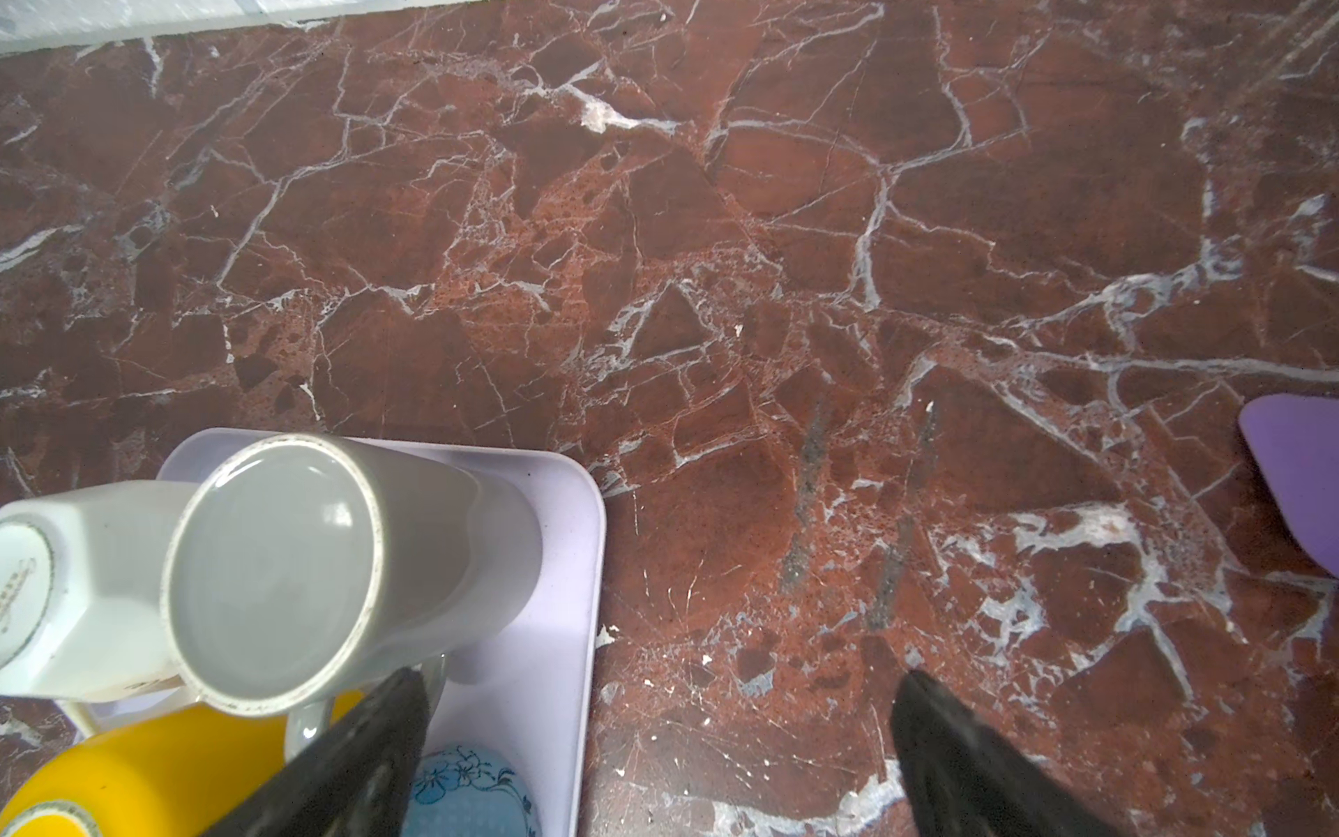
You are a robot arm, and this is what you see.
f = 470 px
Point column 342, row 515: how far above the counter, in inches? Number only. 4.6
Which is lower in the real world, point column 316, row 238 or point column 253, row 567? point column 316, row 238
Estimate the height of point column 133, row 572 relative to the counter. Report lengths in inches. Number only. 4.0
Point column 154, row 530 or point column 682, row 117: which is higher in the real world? point column 154, row 530
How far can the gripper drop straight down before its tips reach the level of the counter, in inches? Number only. 5.6
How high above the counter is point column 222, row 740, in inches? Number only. 2.8
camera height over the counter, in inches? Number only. 9.6
